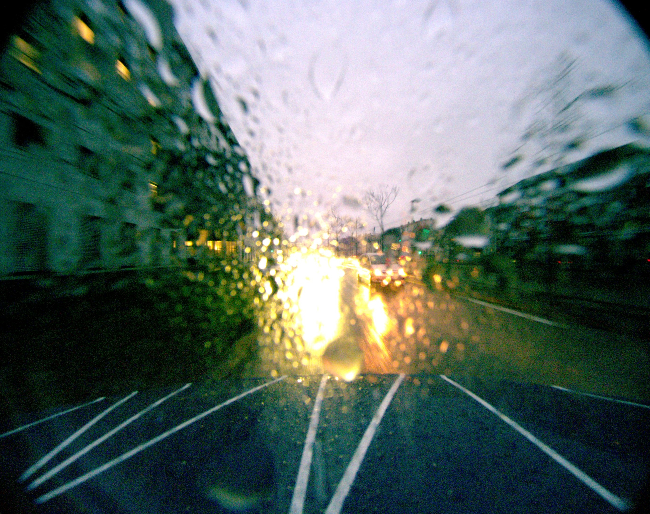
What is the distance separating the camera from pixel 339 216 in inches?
1814

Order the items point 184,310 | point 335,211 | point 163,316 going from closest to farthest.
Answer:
point 163,316 → point 184,310 → point 335,211

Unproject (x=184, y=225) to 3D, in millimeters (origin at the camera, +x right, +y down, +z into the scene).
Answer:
(-4476, -1086, 7227)

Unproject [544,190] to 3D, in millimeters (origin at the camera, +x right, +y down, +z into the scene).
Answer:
(37698, -11850, 39384)

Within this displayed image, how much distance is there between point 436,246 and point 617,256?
67585 mm

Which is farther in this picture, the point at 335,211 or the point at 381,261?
the point at 335,211

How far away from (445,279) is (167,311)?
10.4 m

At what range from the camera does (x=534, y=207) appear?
41.1 m

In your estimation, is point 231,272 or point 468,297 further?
point 231,272

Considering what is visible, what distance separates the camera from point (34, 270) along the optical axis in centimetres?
979

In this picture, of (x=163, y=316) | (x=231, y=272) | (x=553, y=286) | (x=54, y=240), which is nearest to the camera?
(x=163, y=316)

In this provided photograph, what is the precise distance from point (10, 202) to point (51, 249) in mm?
2279

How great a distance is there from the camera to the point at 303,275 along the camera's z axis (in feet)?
52.4

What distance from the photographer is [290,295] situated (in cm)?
979

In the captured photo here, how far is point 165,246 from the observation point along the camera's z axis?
61.6 ft

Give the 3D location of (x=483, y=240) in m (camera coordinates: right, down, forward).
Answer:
(41.15, -4.98, 59.61)

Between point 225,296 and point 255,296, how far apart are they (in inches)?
47.2

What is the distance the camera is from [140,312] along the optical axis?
17.5 ft

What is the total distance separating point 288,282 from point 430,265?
7.98 m

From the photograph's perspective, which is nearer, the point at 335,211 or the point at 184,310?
the point at 184,310

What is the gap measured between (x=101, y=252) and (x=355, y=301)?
48.1ft

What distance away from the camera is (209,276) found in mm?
13177

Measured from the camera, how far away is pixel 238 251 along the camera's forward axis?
42182 millimetres
